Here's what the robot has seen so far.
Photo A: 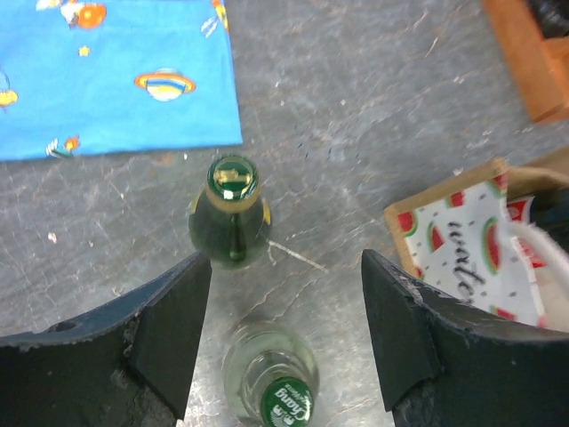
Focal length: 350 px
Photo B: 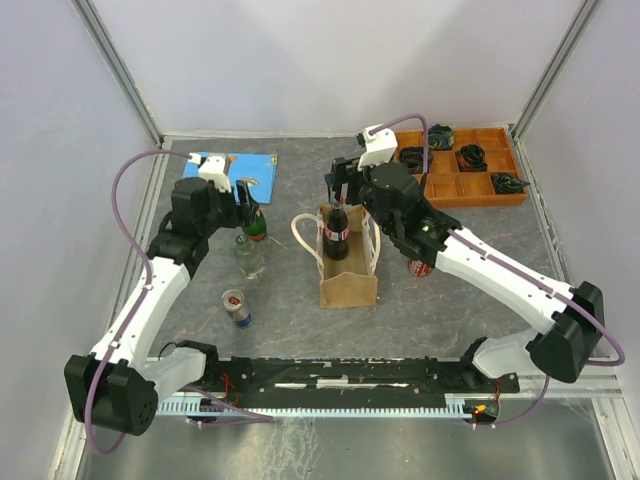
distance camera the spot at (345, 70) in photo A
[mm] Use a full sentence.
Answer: From where the picture was taken, the spot at (345, 70) in photo A is about 416 millimetres away.
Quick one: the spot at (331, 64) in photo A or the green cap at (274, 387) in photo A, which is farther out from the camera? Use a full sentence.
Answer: Of the green cap at (274, 387) in photo A and the spot at (331, 64) in photo A, the one sitting further away is the spot at (331, 64) in photo A.
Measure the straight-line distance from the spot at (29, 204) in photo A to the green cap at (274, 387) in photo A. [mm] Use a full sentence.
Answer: The green cap at (274, 387) in photo A lies at a distance from the spot at (29, 204) in photo A of about 296 millimetres.
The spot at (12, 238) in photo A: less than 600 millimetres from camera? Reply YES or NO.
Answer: YES
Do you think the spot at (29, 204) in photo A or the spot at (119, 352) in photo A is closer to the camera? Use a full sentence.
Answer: Between the spot at (29, 204) in photo A and the spot at (119, 352) in photo A, the one more in the foreground is the spot at (119, 352) in photo A.
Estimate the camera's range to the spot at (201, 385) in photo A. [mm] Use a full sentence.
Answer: The camera's distance to the spot at (201, 385) in photo A comes out to 311 millimetres.
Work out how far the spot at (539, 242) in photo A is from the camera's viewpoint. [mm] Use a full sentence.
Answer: Looking through the camera, the spot at (539, 242) in photo A is about 206 millimetres away.
